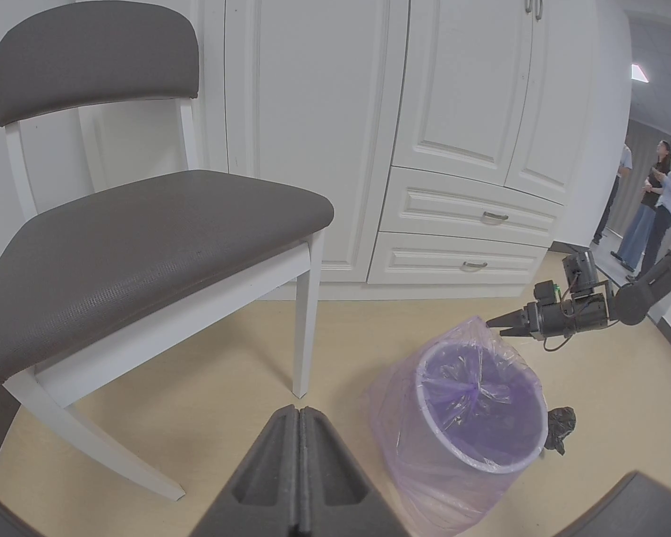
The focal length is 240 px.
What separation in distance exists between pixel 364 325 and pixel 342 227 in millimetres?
301

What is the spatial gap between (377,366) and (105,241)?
62.4cm

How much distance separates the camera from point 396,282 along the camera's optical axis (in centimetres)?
81.4

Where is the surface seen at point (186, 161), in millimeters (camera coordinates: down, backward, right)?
(-236, -439, -308)

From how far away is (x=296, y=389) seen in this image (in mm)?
489

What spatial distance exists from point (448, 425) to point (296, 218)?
15.34 inches

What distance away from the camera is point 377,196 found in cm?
64.3

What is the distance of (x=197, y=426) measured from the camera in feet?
1.297

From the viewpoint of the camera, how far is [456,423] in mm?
340

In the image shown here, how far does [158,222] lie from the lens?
198mm

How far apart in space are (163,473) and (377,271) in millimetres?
757

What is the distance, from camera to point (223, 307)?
8.67 inches

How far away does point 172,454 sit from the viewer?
0.330 meters

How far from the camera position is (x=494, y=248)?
31.89 inches

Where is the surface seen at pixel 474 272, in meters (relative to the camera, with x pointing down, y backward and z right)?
(0.010, -0.859, 0.517)

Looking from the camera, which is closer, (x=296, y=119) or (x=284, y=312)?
(x=296, y=119)

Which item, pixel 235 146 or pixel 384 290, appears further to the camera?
pixel 384 290

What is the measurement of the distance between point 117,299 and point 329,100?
1.849 feet

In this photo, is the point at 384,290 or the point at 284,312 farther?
the point at 384,290

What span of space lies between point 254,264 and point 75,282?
158 millimetres

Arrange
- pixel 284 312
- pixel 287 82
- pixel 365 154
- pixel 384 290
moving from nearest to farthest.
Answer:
pixel 287 82 < pixel 365 154 < pixel 284 312 < pixel 384 290

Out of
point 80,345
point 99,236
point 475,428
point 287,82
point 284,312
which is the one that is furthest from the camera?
point 284,312

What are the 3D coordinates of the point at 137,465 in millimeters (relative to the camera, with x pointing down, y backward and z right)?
(242, -179, -234)
